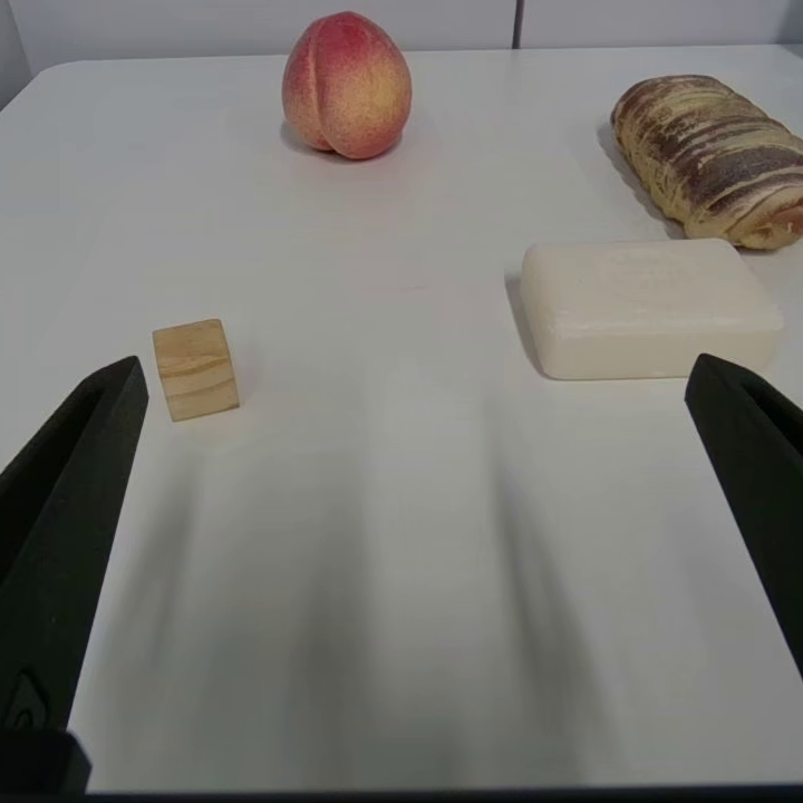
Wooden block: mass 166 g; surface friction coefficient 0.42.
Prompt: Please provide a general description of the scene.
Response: Several objects rest on a white tabletop, viewed from between two dark gripper fingers. A peach stands at the back, a small wooden block lies on the left, and a white bar resembling soap lies on the right. Behind the bar is a brown-striped item that looks like a bread roll or pastry.

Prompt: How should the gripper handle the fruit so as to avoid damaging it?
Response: Grip it gently, with light pressure

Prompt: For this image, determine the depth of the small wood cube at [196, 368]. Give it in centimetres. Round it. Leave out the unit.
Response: 25

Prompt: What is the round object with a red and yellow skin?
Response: A peach

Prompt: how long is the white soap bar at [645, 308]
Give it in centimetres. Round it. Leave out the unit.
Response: 9

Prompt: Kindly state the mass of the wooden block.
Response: 166 g

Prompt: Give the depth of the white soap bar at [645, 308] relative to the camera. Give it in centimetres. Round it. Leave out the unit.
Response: 26

